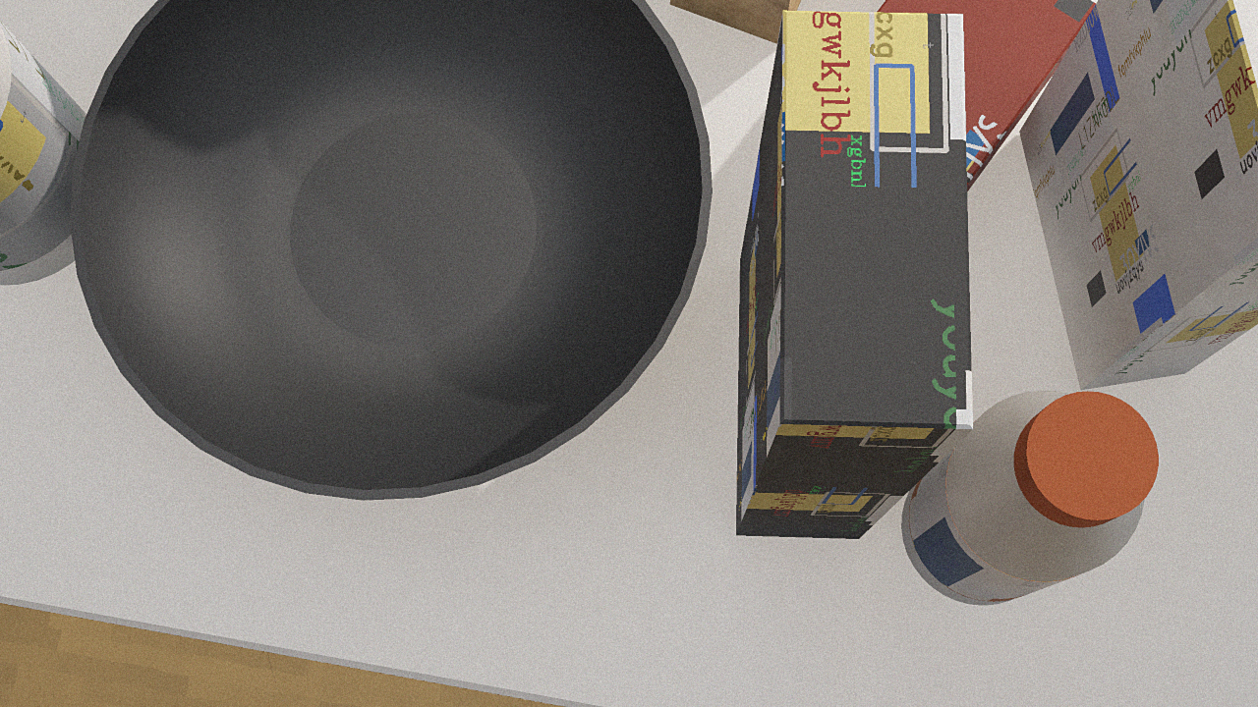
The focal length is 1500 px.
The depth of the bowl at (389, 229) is 19.2 inches.
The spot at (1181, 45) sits 14.1 inches from the camera.
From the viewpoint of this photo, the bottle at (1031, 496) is 13.7 inches away.
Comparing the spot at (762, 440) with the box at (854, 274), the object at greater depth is the spot at (762, 440).
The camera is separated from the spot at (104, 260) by 17.7 inches.
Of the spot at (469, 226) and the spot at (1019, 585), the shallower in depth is the spot at (1019, 585).
